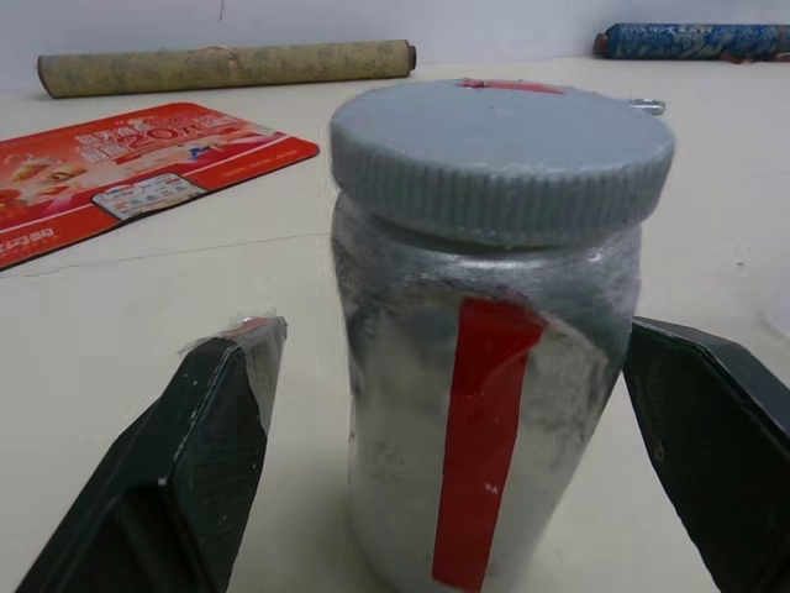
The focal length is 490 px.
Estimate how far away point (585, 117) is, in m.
0.07
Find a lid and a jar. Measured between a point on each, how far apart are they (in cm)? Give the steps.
Lid: pixel (491, 163), depth ~ 5.5 cm
Jar: pixel (495, 200), depth ~ 5.5 cm
Gap across the image ~ 0.4 cm
Depth gap = 5.5 - 5.5 = 0.0 cm
Distance = sqrt(gap across the image**2 + depth gap**2) = sqrt(0.4**2 + 0.0**2) = 0.4 cm
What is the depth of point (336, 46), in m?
0.56
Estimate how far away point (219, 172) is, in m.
0.34
